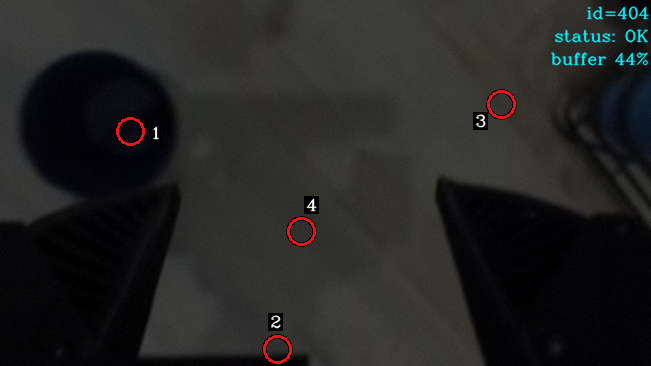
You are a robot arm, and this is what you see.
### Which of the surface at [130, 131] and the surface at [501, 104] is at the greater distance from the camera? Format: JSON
{"estimate": "surface at [501, 104]"}

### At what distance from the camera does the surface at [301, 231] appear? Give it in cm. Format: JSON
{"estimate_cm": 41.7}

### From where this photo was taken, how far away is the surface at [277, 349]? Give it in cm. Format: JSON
{"estimate_cm": 42.8}

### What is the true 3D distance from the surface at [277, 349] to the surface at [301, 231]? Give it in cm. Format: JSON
{"estimate_cm": 8.9}

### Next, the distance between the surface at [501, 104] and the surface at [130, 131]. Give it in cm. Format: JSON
{"estimate_cm": 27.0}

